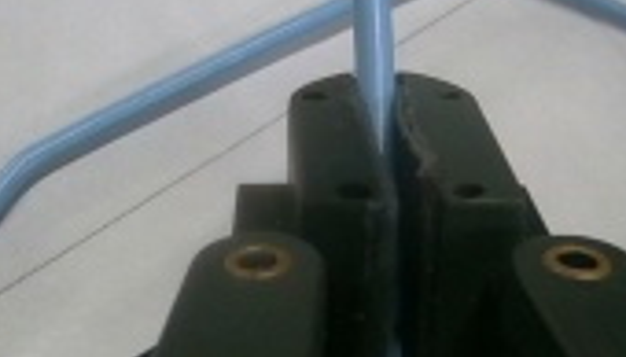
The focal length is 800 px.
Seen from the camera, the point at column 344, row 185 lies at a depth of 4 inches.
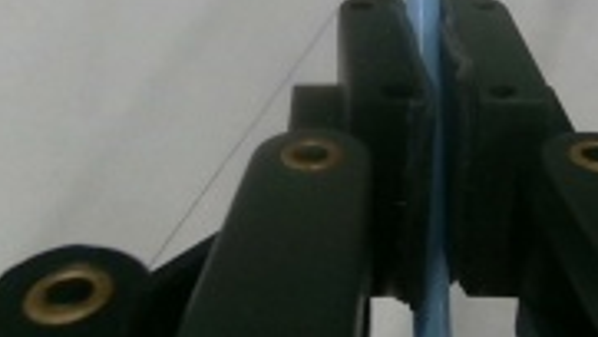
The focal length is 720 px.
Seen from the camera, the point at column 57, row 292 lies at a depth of 3 inches.
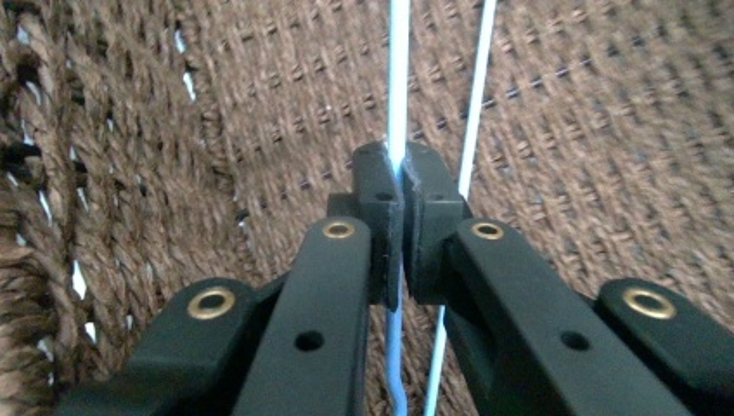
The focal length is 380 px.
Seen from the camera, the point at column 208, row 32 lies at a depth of 7 inches.
